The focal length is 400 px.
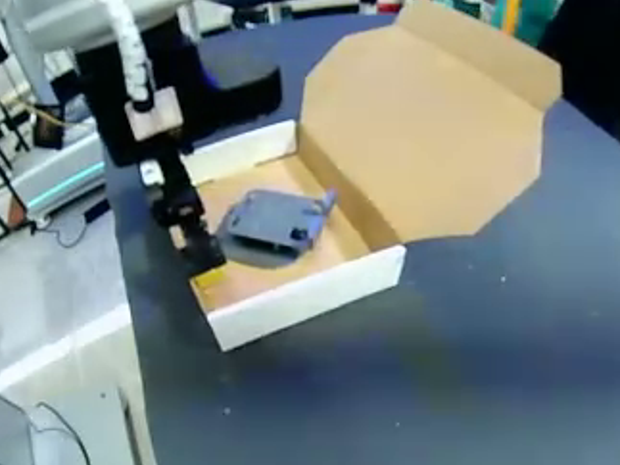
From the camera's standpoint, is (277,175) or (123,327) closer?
(277,175)

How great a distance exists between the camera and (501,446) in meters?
0.212

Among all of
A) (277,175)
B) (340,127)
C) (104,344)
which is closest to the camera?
(340,127)

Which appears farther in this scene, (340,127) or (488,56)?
(340,127)

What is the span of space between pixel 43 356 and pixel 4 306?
424 mm

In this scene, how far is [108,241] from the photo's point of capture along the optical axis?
1.485 m

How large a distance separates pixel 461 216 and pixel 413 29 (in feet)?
0.626

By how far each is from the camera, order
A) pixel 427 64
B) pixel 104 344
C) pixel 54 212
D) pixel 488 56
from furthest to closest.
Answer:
pixel 54 212 → pixel 104 344 → pixel 427 64 → pixel 488 56

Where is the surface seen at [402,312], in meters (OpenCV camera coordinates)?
(0.068, 0.057, 0.288)

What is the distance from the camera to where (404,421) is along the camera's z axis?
22.9 centimetres

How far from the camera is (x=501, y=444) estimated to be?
0.213 m

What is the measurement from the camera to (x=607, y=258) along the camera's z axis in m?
0.326

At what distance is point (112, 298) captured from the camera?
127.4 cm

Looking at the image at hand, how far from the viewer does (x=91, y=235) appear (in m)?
1.529

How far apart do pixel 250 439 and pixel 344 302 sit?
12.0 centimetres

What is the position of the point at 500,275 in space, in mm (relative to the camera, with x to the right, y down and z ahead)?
(158, 28, 310)

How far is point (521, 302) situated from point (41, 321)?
1521 millimetres

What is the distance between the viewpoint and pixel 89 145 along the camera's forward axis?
1498mm

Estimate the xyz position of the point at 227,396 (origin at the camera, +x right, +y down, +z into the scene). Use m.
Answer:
(-0.056, 0.108, 0.248)

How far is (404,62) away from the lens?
320 millimetres

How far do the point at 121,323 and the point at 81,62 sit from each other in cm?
119.8

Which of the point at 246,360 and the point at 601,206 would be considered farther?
the point at 601,206

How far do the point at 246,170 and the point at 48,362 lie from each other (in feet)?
3.830
